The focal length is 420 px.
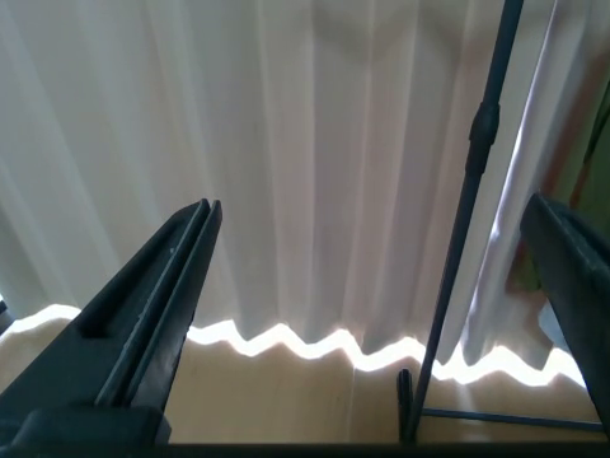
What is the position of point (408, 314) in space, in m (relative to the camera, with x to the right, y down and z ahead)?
(0.295, 0.245, 1.163)

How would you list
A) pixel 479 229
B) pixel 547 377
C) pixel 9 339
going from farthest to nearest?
pixel 9 339
pixel 547 377
pixel 479 229

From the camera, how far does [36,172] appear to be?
106.1 centimetres

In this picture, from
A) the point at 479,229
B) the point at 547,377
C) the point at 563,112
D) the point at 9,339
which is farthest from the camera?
the point at 9,339

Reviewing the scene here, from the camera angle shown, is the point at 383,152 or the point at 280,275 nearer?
the point at 383,152

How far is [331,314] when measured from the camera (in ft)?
3.986

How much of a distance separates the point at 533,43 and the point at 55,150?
102.1cm

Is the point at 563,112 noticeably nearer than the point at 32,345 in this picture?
Yes

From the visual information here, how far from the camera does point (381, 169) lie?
2.886 feet

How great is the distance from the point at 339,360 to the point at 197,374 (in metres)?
0.420

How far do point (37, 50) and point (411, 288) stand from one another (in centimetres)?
98.2

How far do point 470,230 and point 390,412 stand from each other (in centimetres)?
54.4

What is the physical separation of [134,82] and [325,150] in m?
0.401

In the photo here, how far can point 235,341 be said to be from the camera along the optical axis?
1.318 meters

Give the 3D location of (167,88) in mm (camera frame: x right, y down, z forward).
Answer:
(-271, -278, 840)

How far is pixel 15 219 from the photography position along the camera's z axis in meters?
1.198

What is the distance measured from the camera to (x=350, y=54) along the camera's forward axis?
736mm

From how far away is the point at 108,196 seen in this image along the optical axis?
1.067 metres

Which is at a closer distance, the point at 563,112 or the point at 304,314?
the point at 563,112

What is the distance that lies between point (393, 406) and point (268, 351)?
0.408m

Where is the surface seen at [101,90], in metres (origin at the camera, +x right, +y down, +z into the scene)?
(-0.412, -0.280, 0.871)

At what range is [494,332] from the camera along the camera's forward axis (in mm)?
1093

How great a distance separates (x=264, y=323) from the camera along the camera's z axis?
1.295 meters
